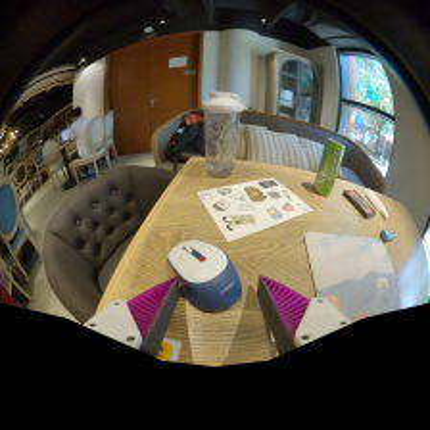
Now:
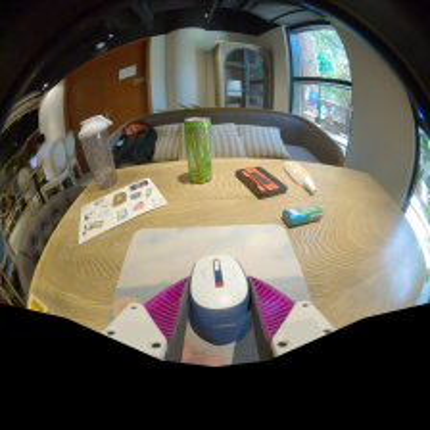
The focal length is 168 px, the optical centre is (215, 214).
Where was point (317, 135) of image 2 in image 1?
[364, 161]
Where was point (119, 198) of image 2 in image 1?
[255, 193]
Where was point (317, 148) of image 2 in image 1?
[364, 174]
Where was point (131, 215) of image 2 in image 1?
[287, 216]
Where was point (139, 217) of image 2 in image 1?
[295, 220]
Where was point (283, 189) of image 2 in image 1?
[374, 213]
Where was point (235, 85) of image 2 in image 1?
[287, 95]
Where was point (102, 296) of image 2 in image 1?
hidden
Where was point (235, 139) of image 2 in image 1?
[299, 151]
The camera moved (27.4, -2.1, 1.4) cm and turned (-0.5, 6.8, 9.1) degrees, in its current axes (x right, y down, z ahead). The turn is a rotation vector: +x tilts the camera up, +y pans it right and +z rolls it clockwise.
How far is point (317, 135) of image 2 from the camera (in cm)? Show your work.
Match in image 1: (364, 161)
Lens distortion: too large to triangulate
Depth by eye ≈ 107.0 cm
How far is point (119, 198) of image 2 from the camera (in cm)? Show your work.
Match in image 1: (255, 193)
Lens distortion: too large to triangulate
Depth by eye ≈ 36.7 cm
